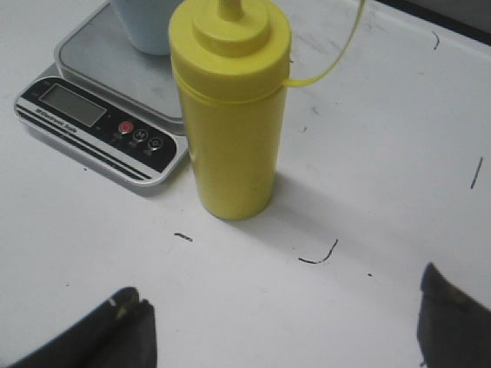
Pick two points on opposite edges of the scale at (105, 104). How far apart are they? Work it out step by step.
Actual size ≈ 14.3 cm
Edges: (55, 53), (178, 162)
Apparent size = √((178 − 55)² + (162 − 53)²) = 164 px
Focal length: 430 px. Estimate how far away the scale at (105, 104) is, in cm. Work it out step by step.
Depth = focal length × actual size ÷ apparent size = 430 × 14.3 ÷ 164 = 37.5 cm
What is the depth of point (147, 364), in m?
0.110
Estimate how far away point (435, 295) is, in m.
0.103
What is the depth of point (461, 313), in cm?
9.2
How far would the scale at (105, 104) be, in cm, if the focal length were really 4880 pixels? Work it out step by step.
Depth = focal length × actual size ÷ apparent size = 4880 × 14.3 ÷ 164 = 425.5 cm
